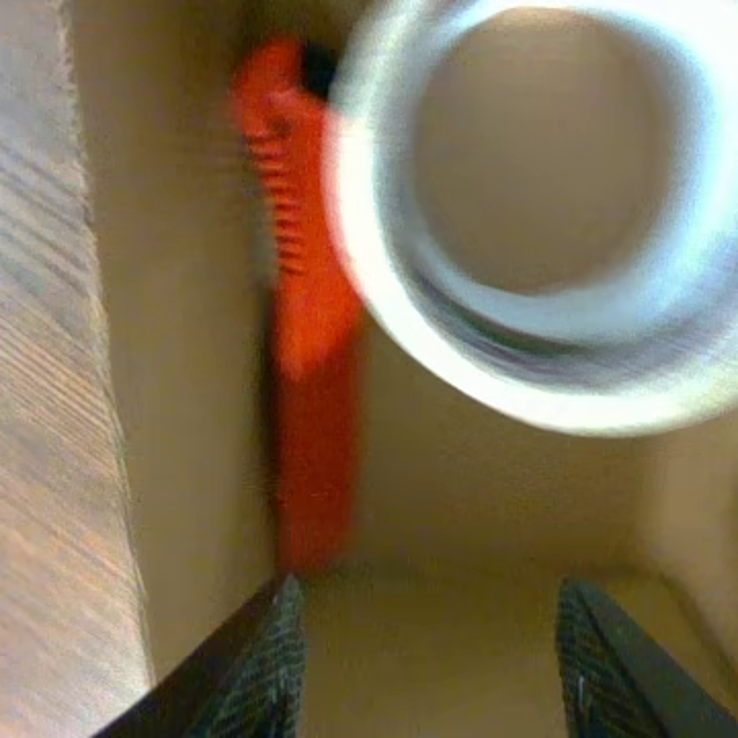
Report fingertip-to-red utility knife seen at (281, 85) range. 13.4 cm in a straight line.
